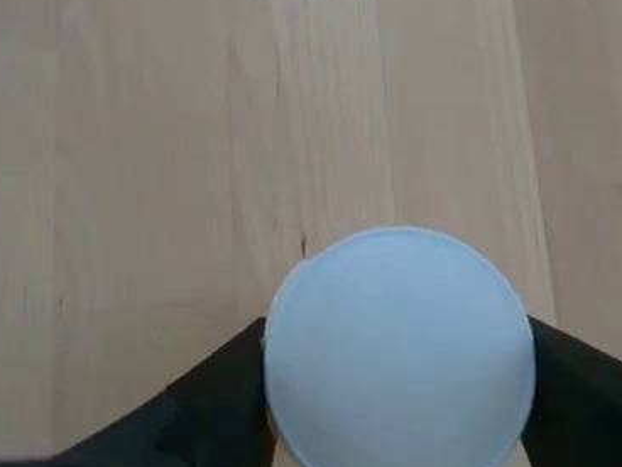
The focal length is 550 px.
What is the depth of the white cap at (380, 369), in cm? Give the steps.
Physical span ≈ 4.4 cm
Edge pixels: (266, 369), (533, 369)
Span in the image = 533 - 266 = 267 px
Distance = focal length * physical span / span in the image = 550 * 4.4 / 267 = 9.1 cm
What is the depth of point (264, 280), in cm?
15.4
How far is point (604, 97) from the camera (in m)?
0.182
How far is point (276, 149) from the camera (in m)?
0.161
